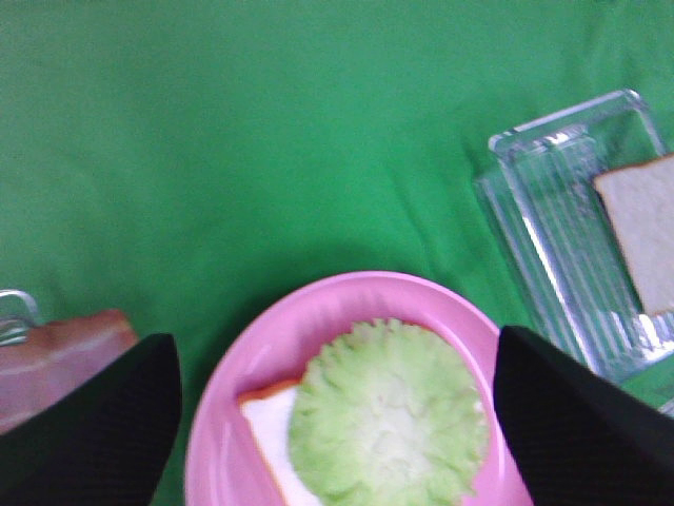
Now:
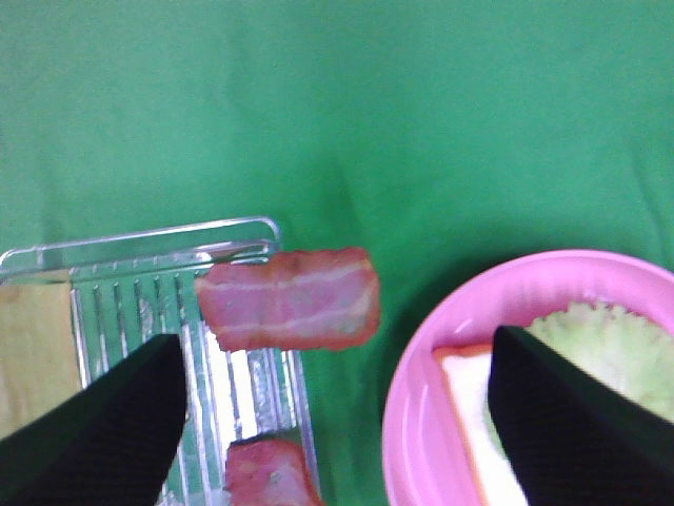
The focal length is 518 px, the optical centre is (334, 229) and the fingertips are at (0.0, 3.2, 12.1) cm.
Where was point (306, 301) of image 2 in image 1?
[67, 377]
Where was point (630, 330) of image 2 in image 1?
[408, 340]
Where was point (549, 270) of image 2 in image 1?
[333, 294]
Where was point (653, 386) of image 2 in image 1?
[435, 389]
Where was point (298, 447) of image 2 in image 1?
out of view
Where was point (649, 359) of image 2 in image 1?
[428, 365]
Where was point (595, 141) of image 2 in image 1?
[360, 169]
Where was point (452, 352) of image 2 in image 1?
[251, 396]
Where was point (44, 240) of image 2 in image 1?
out of view
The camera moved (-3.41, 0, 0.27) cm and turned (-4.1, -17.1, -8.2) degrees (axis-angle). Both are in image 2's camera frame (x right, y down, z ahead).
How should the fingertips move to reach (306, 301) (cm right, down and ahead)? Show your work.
Same point in image 1: (67, 377)
Lens distortion: small
Without the rotation = (67, 377) rotated by (4.1, 17.1, 8.2) degrees = (230, 300)
Shift in x = 230 − 306 = -76 px
Pixels from centre = 230 − 334 = -104 px
Depth = (focal length × move right − pixels from centre × move ahead) / shift = (518 × (-3.41) − (-104) × 0.27) / (-76) = (-1766.38 − (-28.08)) / (-76) = -1738.3 / (-76) = 22.9 cm
Right of the camera = (x − centre x) × depth / focal length = (306 − 334) × 22.9 / 518 = -1.2 cm
Down from the camera = (y − centre y) × depth / focal length = (301 − 229) × 22.9 / 518 = 3.2 cm
Offset = (right, down, depth) − fingertips = (-1.2, 3.2, 22.9) − (0.0, 3.2, 12.1) = (-1.2, 0.0, 10.8) cm
If I closed now, would that point be between the fingertips? no
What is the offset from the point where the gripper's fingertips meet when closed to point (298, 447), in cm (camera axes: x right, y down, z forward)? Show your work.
Same point in image 1: out of view, so can't triangulate
Depth by eye ≈ 27.7 cm
Right of the camera ≈ -1.9 cm
Down from the camera ≈ 11.5 cm
Offset = (right, down, depth) − fingertips = (-1.9, 11.5, 27.7) − (0.0, 3.2, 12.1) = (-1.9, 8.3, 15.6) cm
If I closed now, would that point be between the fingertips? no
